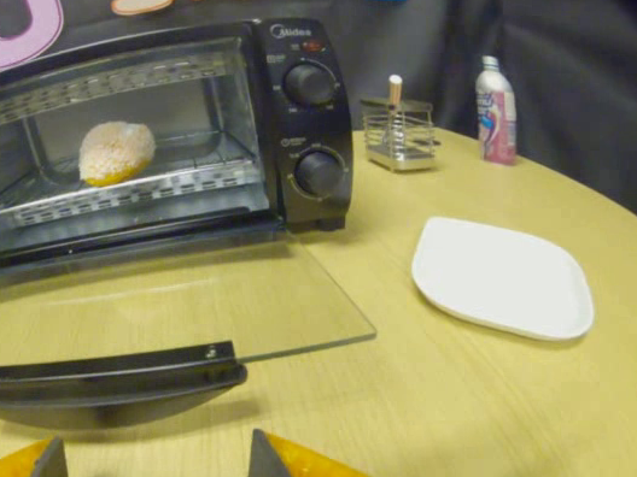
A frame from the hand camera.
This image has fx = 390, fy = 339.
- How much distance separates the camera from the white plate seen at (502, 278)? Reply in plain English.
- I'd say 27.3 cm.
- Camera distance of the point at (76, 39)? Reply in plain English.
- Around 55.5 cm.
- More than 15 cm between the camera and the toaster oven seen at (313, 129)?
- Yes
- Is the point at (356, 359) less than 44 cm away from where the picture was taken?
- Yes
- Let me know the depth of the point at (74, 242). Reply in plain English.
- Depth: 26.8 cm.
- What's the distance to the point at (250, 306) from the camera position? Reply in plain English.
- Maybe 24.4 cm.
